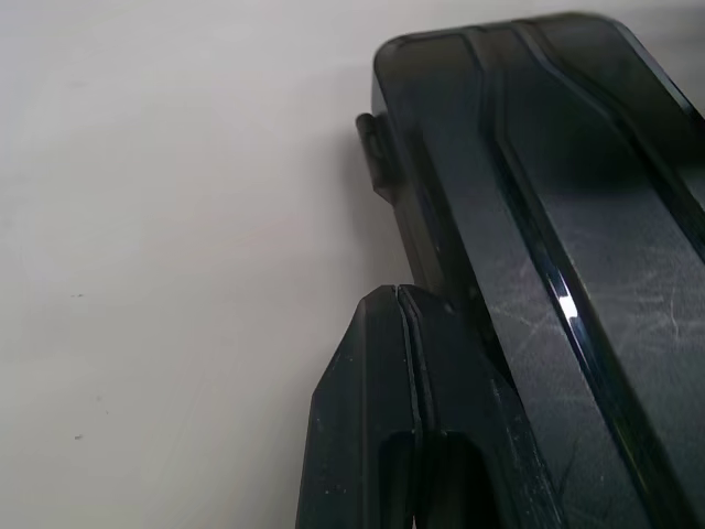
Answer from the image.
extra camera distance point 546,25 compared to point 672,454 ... 6 centimetres
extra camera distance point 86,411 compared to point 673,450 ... 4 centimetres
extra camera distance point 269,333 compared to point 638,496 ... 5 centimetres
